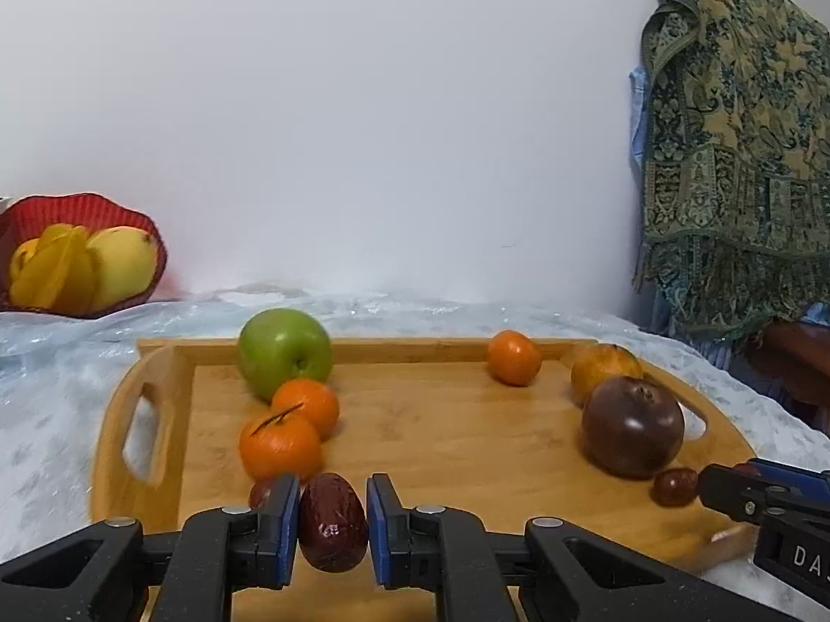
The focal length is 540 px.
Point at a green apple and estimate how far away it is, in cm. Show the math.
Position in the image: (284, 351)
Opposite edges: (238, 364), (328, 335)
Span in the image = sqrt((328 - 238)^2 + (364 - 335)^2) = 95 px
Real span ≈ 5.6 cm
Distance from the camera = focal length * real span / span in the image = 540 * 5.6 / 95 = 31.8 cm
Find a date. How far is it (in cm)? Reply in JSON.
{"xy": [333, 523], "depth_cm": 13.7}
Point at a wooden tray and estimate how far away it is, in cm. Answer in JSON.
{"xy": [433, 450], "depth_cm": 29.4}
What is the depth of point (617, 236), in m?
0.757
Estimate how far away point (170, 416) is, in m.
0.294
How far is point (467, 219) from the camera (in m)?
0.717
